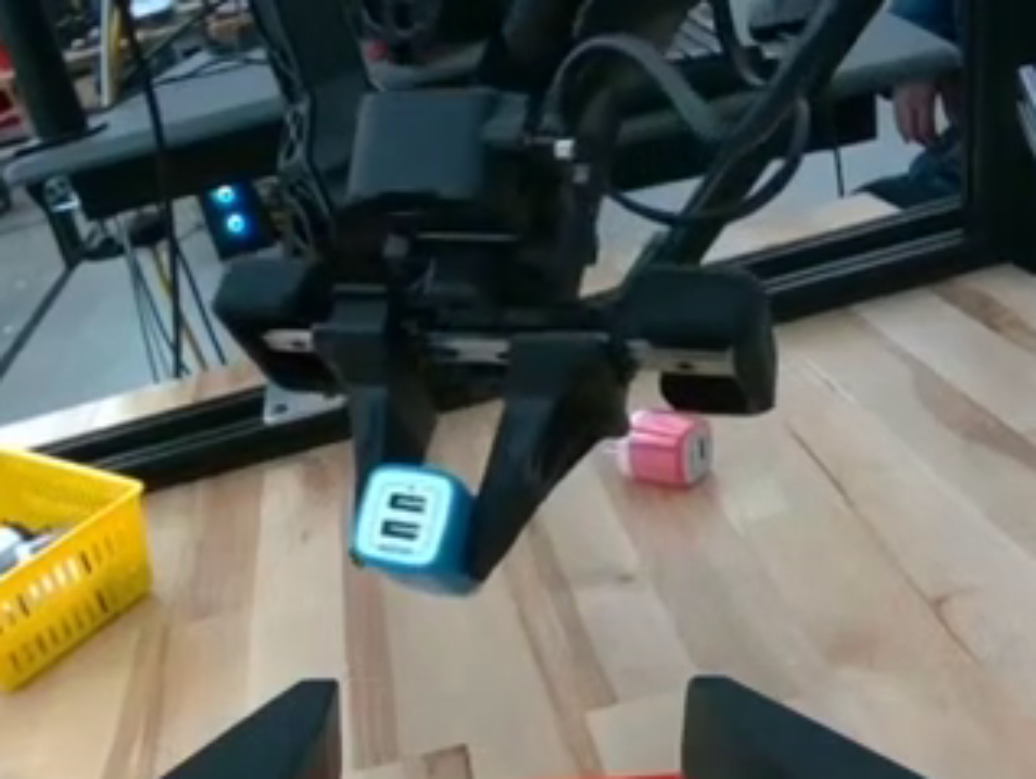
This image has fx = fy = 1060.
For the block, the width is 34mm.
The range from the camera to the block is 314mm.
